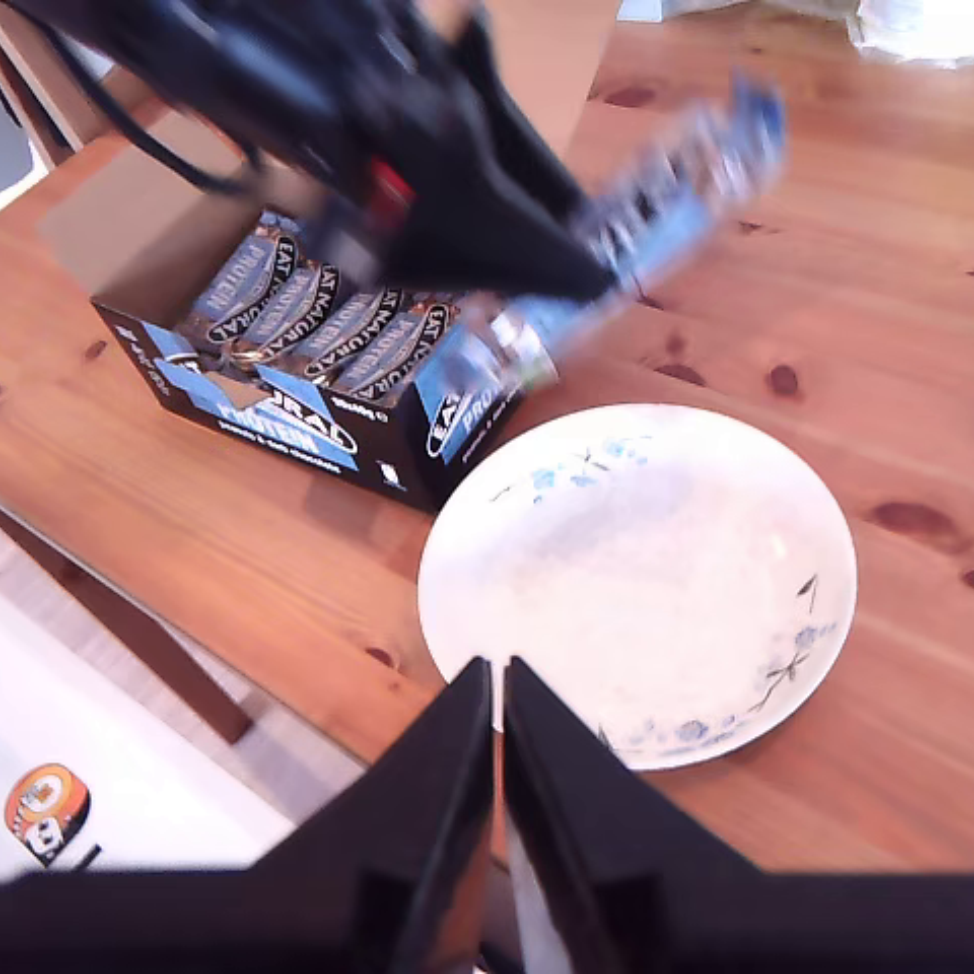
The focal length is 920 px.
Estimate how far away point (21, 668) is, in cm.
47.7
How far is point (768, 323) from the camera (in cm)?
53.8
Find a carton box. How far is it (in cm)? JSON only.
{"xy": [297, 337], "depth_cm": 55.8}
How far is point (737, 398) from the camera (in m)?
0.508
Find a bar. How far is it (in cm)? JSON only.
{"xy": [632, 214], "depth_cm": 29.5}
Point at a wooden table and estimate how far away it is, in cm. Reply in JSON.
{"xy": [956, 305], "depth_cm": 51.5}
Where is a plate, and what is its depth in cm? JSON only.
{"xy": [632, 591], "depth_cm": 43.9}
